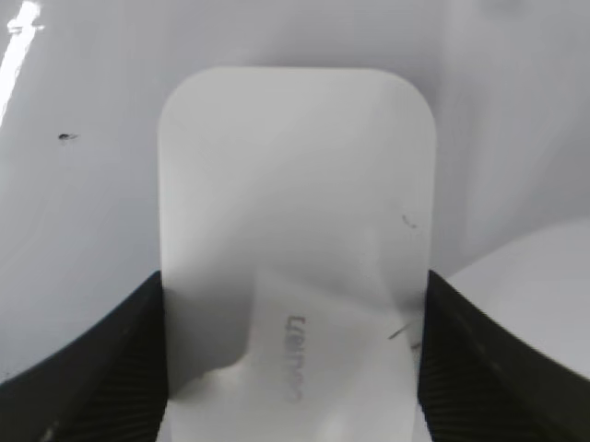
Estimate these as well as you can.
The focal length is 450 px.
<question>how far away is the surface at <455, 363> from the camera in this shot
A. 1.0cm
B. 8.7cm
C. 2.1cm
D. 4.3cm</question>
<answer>B.</answer>
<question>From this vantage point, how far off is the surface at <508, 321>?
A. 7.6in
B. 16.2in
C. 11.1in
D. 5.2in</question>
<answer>D.</answer>
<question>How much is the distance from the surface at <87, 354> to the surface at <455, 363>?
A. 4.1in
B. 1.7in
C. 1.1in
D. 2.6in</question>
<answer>D.</answer>
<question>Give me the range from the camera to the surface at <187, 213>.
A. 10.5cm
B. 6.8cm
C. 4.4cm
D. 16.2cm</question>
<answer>A.</answer>
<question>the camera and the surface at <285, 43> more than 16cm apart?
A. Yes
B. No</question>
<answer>B.</answer>
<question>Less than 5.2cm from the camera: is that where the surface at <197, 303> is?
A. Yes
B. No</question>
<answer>B.</answer>
